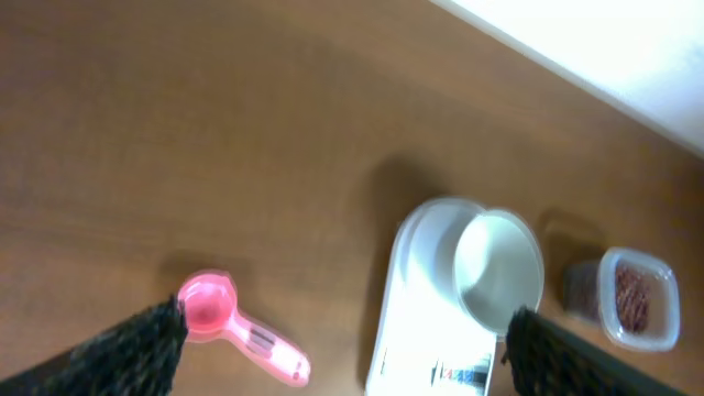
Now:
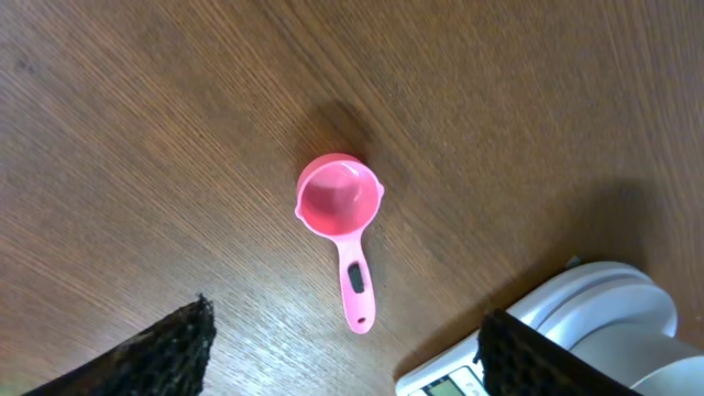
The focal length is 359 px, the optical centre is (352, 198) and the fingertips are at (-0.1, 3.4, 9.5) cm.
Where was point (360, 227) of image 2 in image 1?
[233, 308]
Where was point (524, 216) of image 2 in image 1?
[340, 225]
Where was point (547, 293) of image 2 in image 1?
[394, 256]
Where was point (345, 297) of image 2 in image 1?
[267, 367]
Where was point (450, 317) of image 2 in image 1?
[357, 319]
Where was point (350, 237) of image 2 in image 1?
[232, 319]
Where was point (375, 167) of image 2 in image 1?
[224, 265]
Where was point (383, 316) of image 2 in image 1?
[312, 352]
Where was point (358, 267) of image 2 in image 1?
[255, 333]
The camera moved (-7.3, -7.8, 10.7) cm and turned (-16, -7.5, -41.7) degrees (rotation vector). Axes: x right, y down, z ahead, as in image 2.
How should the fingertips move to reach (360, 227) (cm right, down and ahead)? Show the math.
In image 1: (233, 308)
Lens distortion: small
With the camera's turn undone = (233, 308) rotated by (16, 7.5, 41.7) degrees = (275, 126)
Shift in y = 126 - 227 = -101 px
Pixels from centre = 126 - 198 = -72 px
Depth = (focal length · move down - pixels from centre · move ahead) / shift = (359 · (-7.8) - (-72) · 10.7) / (-101) = (-2800.2 - (-770.4)) / (-101) = -2029.8 / (-101) = 20.1 cm
Right of the camera = (x - centre x) · depth / focal length = (360 - 352) · 20.1 / 359 = 0.4 cm
Down from the camera = (y - centre y) · depth / focal length = (227 - 198) · 20.1 / 359 = 1.6 cm
From the fingertips = (right, down, depth) - fingertips = (0.4, 1.6, 20.1) - (-0.1, 3.4, 9.5) = (0.5, -1.8, 10.6) cm
Between the fingers? no
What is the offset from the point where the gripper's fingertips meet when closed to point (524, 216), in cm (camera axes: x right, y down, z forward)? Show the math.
In image 1: (340, 225)
Lens distortion: small
With the camera's turn undone = (340, 225) rotated by (16, 7.5, 41.7) degrees = (404, 134)
Shift in x = 404 - 524 = -120 px
Pixels from centre = 404 - 352 = 52 px
Depth = (focal length · move right - pixels from centre · move ahead) / shift = (359 · (-7.3) - 52 · 10.7) / (-120) = (-2620.7 - 556.4) / (-120) = -3177.1 / (-120) = 26.5 cm
Right of the camera = (x - centre x) · depth / focal length = (524 - 352) · 26.5 / 359 = 12.7 cm
Down from the camera = (y - centre y) · depth / focal length = (216 - 198) · 26.5 / 359 = 1.3 cm
From the fingertips = (right, down, depth) - fingertips = (12.7, 1.3, 26.5) - (-0.1, 3.4, 9.5) = (12.8, -2.1, 17.0) cm
Between the fingers? no
